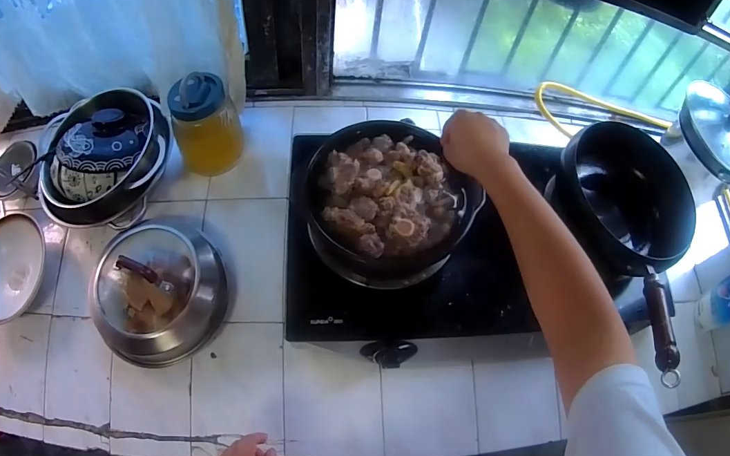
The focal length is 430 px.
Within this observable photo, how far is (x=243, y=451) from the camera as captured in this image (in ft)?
1.329

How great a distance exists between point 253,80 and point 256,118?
0.278ft

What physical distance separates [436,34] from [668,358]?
0.748m

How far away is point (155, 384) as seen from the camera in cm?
59.5

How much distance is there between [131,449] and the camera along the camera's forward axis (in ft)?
1.787

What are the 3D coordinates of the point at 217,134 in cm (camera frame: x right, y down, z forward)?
(-25.4, -16.3, 69.7)

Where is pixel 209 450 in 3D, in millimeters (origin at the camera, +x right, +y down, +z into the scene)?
(-242, 339, 559)

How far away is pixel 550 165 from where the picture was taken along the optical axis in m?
0.751

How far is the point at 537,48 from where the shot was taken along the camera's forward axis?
842 millimetres

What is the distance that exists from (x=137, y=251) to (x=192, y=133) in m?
0.221

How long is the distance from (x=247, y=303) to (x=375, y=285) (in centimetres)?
20.9

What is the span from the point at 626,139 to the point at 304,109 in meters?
0.639

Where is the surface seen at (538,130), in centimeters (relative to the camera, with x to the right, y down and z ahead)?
(39.5, -22.8, 90.1)

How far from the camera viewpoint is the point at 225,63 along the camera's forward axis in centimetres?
67.1

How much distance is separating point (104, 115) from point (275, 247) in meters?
0.407

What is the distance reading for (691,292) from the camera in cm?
74.7

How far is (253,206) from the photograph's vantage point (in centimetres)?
75.2

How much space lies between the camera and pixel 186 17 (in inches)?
22.97

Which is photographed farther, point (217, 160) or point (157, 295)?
point (217, 160)
